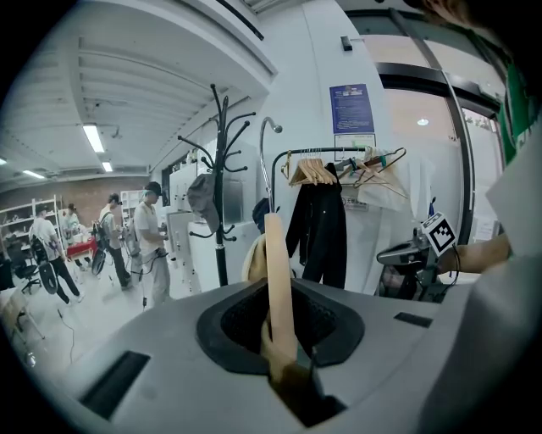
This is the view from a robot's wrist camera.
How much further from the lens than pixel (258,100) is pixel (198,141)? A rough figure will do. 28 inches
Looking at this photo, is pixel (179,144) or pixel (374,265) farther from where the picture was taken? pixel (179,144)
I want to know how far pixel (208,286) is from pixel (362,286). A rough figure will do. 53 inches
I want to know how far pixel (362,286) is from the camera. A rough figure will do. 33 inches
